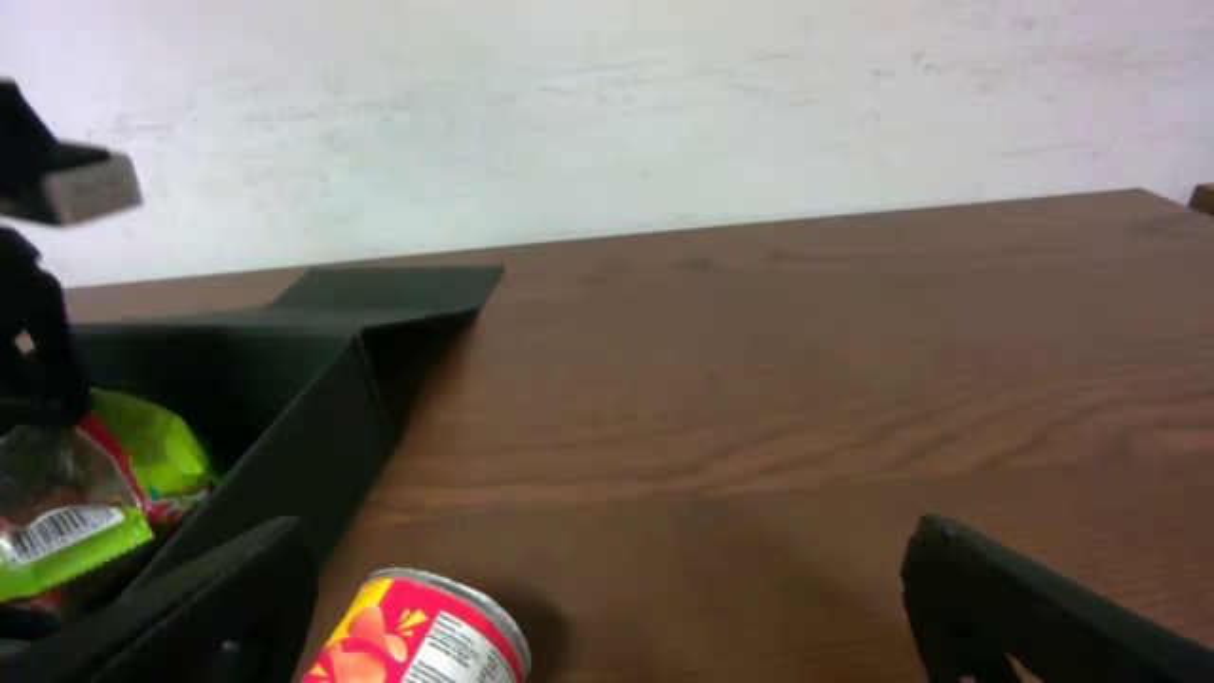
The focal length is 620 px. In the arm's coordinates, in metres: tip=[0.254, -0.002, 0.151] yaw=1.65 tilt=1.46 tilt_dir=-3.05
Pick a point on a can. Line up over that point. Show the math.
Can: pixel (423, 632)
Going straight down, the gripper lands: below the image
Error right in the image ≈ -0.066 m
Error up in the image ≈ 0.052 m
Image right, in the arm's axes = (cos(yaw), sin(yaw)) = (cos(1.65), sin(1.65)) = (-0.079, 0.997)
Image up, in the arm's axes = (-sin(yaw), cos(yaw)) = (-0.997, -0.079)
Move = error right * image right + error up * image up = -0.066 * (-0.079, 0.997) + 0.052 * (-0.997, -0.079) = (-0.047, -0.070) m
Target = tip + move = (0.254, -0.002) + (-0.047, -0.070) = (0.207, -0.072) m
Distance to move = sqrt((-0.047)^2 + (-0.070)^2) = 0.084 m
Already lined up (within 0.02 m)? 0.084 >= 0.02, so no
